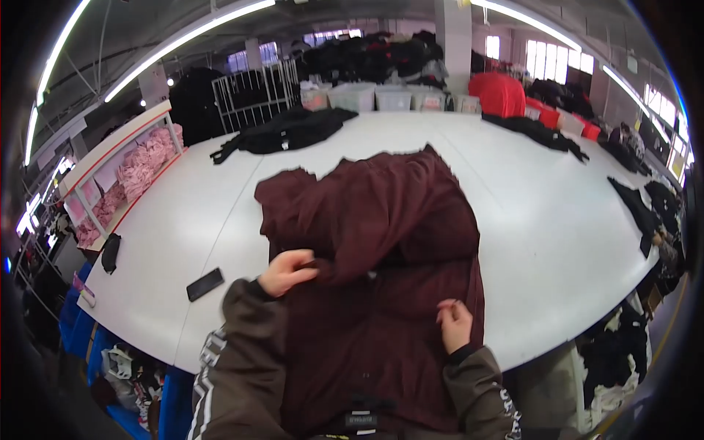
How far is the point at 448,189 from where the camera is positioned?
589mm

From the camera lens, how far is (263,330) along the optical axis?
314 mm

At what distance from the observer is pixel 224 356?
0.944 feet

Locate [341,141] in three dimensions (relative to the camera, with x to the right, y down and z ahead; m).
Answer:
(-0.090, -0.510, 1.419)

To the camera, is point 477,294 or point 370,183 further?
point 477,294

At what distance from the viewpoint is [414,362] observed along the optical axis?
14.01 inches

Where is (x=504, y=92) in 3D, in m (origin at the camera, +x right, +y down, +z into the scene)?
(3.240, -2.741, 3.488)

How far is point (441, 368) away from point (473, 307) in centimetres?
17.5

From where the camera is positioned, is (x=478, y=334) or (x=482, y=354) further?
(x=478, y=334)

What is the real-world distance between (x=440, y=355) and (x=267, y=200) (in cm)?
72.3

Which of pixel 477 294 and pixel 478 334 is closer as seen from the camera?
pixel 478 334

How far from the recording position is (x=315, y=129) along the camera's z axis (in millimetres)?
1446

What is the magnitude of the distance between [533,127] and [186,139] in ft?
28.815

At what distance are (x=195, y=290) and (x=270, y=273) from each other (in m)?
0.509

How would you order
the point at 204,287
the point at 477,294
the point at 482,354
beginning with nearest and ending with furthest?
the point at 482,354 → the point at 477,294 → the point at 204,287

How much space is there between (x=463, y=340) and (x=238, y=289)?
0.442m

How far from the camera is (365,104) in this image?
154.59 inches

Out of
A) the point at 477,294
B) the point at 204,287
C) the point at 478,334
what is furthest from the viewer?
the point at 204,287

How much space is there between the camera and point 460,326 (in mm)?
393

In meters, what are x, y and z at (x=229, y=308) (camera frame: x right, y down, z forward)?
(-0.213, 0.153, 0.321)

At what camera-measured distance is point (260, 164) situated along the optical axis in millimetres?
1315

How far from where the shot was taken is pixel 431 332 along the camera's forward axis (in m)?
0.414

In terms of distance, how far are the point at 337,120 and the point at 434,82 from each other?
4.188 m
